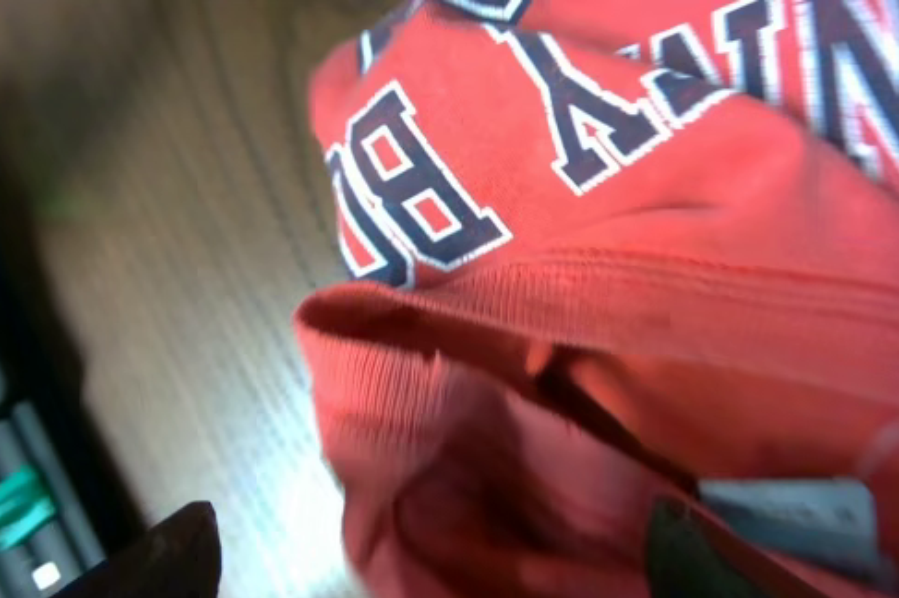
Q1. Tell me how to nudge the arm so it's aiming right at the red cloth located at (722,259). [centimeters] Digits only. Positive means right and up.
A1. 5.4, 3.7

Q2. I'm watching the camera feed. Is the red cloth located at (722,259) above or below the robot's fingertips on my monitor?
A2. above

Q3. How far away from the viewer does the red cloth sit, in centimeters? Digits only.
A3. 11.0

